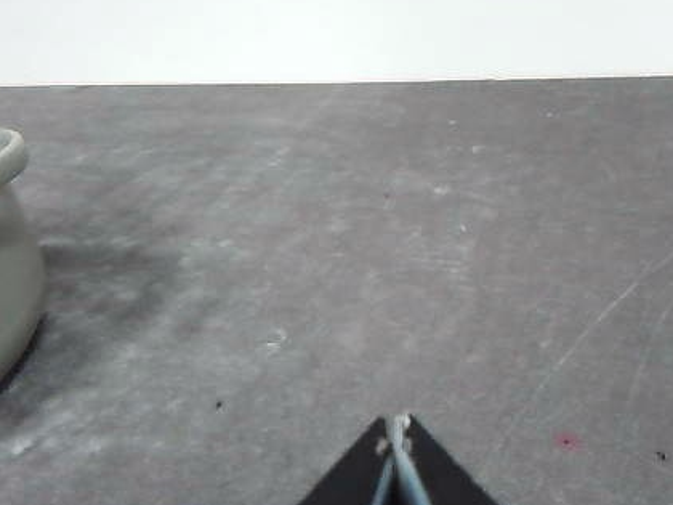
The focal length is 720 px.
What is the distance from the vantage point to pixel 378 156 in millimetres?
596

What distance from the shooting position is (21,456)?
327 mm

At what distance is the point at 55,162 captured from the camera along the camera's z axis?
664mm

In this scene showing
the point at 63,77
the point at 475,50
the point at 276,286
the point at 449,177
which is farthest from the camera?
the point at 63,77

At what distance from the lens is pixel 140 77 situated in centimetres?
87.2

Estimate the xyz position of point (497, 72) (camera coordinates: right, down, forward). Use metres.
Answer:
(0.167, -0.186, 0.752)

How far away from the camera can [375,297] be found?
0.41 meters

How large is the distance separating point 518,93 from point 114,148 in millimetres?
382

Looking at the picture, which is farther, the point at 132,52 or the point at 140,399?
the point at 132,52

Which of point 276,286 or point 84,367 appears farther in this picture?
point 276,286

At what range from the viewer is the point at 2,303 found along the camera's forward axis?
0.35m

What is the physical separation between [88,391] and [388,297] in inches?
6.38

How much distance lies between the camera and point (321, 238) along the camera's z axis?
18.93 inches

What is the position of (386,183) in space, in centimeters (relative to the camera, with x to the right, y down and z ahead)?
(3.8, -5.2, 54.7)

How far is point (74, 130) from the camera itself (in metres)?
0.74

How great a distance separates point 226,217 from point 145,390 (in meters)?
0.19

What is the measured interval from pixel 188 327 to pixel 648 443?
242mm

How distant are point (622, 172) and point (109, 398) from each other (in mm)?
378

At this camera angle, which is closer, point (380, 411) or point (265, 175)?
point (380, 411)

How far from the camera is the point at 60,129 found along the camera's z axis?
2.443ft

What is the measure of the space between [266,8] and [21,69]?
0.33 m

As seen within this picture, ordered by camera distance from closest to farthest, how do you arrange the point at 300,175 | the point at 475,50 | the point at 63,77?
the point at 300,175, the point at 475,50, the point at 63,77

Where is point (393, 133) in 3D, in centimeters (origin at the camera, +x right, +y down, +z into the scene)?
(5.0, -10.4, 63.8)
